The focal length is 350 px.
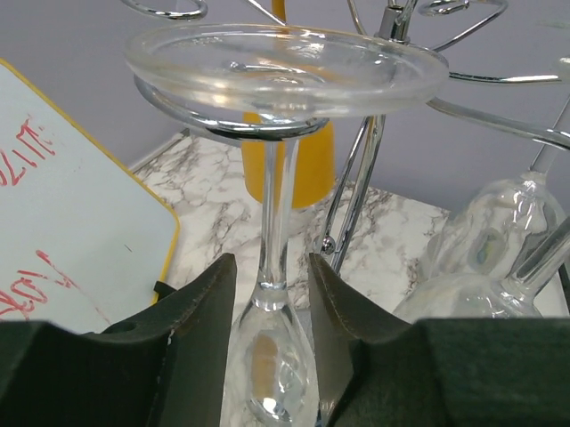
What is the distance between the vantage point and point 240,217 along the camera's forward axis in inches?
21.93

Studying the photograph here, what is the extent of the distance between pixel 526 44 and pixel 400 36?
45.0cm

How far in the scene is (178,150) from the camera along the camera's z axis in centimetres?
69.6

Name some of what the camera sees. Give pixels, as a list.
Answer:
- clear wine glass [277,205]
- silver wire rack [370,160]

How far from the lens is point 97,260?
1.155 feet

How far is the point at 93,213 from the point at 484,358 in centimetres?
41.0

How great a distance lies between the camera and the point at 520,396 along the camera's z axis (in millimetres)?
30

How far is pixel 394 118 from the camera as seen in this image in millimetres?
602

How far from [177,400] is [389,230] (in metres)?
0.53

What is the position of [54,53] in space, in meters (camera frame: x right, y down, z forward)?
(-0.309, -0.218, 0.457)

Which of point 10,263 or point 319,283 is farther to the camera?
point 10,263

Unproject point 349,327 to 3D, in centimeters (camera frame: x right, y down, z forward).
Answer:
(1.3, 2.3, 7.3)

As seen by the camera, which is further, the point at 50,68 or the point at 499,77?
the point at 499,77

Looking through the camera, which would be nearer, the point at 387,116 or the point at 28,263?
the point at 28,263

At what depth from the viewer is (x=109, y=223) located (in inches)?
15.14

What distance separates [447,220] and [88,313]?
0.54 metres

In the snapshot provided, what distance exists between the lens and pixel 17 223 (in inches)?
11.77

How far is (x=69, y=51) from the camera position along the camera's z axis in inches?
18.63
